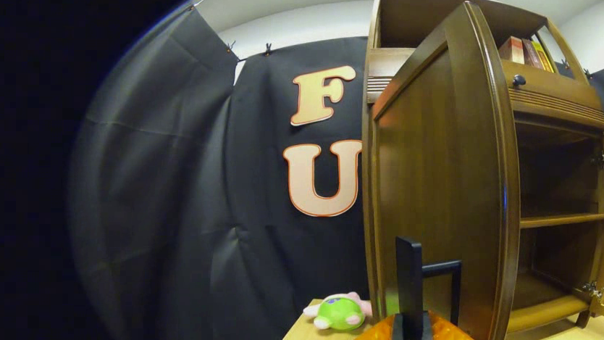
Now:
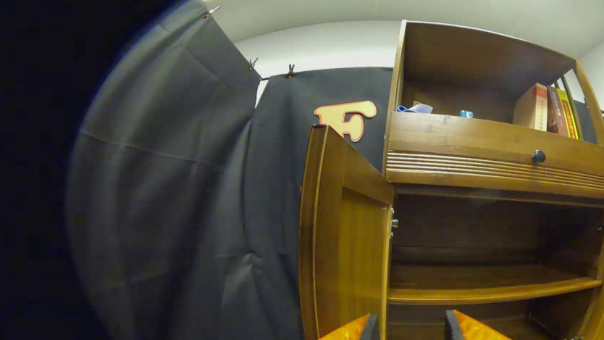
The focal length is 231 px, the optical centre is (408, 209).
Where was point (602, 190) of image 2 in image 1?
[589, 118]
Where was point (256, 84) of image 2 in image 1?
[234, 64]
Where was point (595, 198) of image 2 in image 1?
[583, 124]
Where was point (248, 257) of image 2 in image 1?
[233, 231]
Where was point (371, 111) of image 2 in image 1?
[349, 74]
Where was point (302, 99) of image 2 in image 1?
[280, 72]
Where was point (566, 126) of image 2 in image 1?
[544, 69]
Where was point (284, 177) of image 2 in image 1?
[265, 147]
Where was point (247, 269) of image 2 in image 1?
[233, 244]
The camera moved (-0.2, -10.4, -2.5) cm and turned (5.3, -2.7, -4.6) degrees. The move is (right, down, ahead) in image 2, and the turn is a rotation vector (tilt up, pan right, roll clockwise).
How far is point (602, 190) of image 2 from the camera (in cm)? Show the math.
Same point in image 1: (589, 118)
Lens distortion: too large to triangulate
Estimated depth ≈ 35.8 cm
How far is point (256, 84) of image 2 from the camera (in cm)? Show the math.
Same point in image 1: (234, 64)
Lens distortion: too large to triangulate
Estimated depth ≈ 73.4 cm
